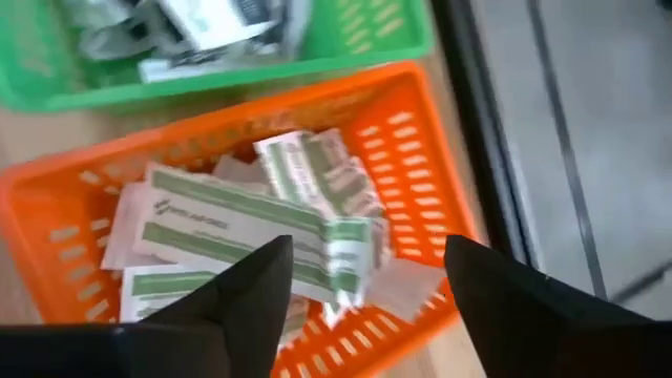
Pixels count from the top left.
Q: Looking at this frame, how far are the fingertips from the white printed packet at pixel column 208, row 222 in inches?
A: around 2.7 inches
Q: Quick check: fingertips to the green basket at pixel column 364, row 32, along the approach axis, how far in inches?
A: around 3.7 inches
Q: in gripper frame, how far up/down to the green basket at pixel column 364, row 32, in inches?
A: 2.8 inches up
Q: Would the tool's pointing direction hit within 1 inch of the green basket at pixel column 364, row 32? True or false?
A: false
